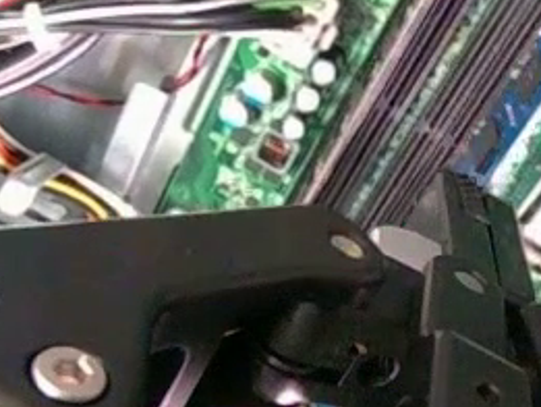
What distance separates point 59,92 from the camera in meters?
0.263

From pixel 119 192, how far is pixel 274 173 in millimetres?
51

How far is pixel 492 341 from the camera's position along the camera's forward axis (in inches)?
4.40

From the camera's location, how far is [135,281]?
9.3 centimetres

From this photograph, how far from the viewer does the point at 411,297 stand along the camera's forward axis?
12.5 centimetres

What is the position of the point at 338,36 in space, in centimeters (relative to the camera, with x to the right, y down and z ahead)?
(1.9, -4.4, 22.2)

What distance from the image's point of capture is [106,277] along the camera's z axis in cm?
9.2

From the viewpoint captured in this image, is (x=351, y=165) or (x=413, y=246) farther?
(x=351, y=165)

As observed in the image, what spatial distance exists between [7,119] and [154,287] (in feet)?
0.629

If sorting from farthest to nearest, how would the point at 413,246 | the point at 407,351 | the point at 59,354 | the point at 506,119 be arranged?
1. the point at 506,119
2. the point at 413,246
3. the point at 407,351
4. the point at 59,354

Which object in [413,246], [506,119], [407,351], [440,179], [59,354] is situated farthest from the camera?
[506,119]

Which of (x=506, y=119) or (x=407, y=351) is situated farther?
(x=506, y=119)

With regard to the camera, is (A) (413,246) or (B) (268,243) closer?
(B) (268,243)

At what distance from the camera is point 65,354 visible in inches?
3.12

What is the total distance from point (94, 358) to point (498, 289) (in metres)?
0.072

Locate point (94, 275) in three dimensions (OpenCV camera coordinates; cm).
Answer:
(-1.9, 0.8, 9.1)

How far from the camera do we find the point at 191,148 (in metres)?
0.247

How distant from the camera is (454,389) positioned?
3.53 inches

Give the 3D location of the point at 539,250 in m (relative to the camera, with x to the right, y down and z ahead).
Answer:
(0.079, 0.013, 0.235)

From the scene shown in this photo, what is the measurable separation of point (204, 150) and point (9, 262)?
15.9cm

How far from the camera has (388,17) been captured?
0.216m

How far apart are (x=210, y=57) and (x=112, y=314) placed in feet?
0.540

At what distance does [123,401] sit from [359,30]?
0.160m
